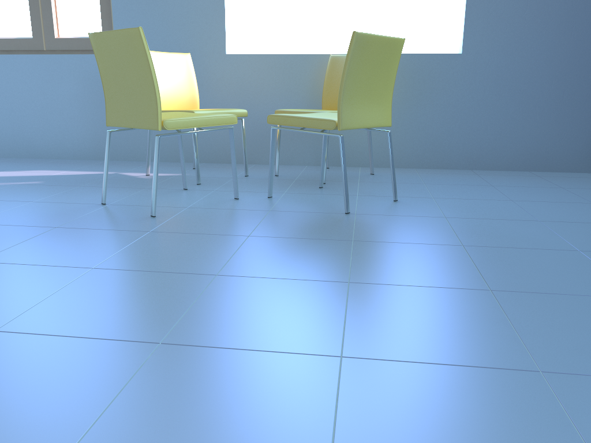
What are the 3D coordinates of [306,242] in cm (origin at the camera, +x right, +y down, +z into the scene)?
(3, 7, 167)

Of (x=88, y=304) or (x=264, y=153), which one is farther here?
(x=264, y=153)

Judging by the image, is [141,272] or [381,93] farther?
[381,93]

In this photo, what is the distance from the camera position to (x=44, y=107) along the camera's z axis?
140 inches

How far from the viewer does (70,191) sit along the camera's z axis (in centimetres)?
248

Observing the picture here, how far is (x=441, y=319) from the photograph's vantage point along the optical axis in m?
1.11

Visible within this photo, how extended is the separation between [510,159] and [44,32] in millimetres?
3213

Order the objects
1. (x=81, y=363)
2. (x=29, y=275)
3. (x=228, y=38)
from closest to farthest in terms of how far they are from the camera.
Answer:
1. (x=81, y=363)
2. (x=29, y=275)
3. (x=228, y=38)

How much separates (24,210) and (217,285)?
1.23 meters

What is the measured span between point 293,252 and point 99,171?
2005 millimetres

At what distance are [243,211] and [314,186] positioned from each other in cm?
68

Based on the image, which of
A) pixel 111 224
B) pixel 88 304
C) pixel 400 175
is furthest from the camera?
pixel 400 175

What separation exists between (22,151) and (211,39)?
5.29ft

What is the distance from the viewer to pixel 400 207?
2.20m

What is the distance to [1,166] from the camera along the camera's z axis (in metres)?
3.29

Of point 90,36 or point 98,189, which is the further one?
point 98,189

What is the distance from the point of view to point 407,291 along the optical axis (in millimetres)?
1268

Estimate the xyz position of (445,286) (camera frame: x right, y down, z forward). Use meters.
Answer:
(0.38, 0.17, 1.30)

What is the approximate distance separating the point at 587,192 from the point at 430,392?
2.17 m

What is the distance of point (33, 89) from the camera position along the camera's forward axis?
3.55 metres

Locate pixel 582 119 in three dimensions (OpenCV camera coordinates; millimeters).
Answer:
(1745, -624, 3118)

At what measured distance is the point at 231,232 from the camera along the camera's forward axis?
1.78 m

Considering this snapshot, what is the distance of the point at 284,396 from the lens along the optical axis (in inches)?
32.5
